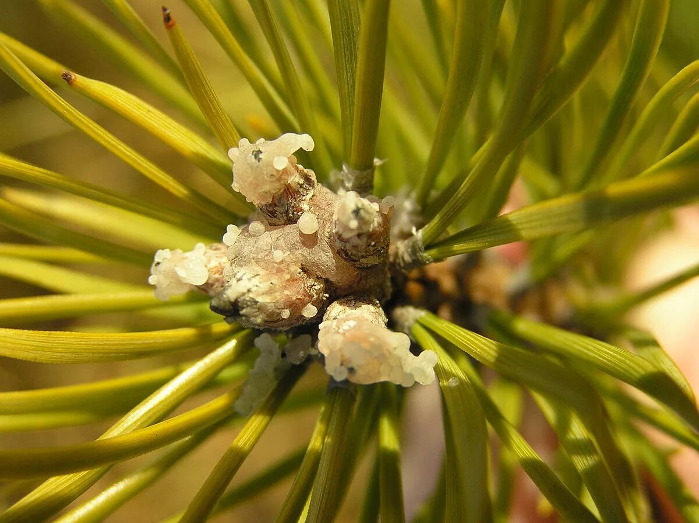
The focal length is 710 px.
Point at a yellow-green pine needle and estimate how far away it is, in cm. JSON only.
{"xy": [161, 130], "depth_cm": 5.1}
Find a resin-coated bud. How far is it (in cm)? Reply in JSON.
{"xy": [370, 346], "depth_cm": 4.3}
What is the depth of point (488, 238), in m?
0.046
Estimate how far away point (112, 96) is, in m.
0.050
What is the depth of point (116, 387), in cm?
5.5
